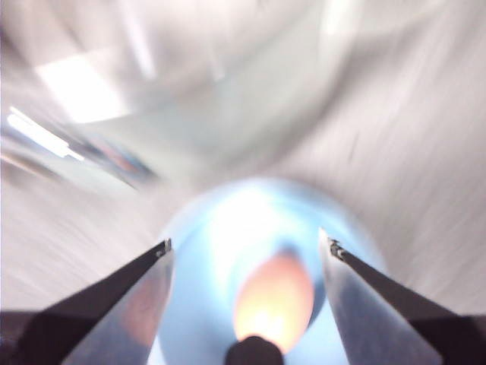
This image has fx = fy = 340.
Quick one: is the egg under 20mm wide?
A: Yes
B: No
B
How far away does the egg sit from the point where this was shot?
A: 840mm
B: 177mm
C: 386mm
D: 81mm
B
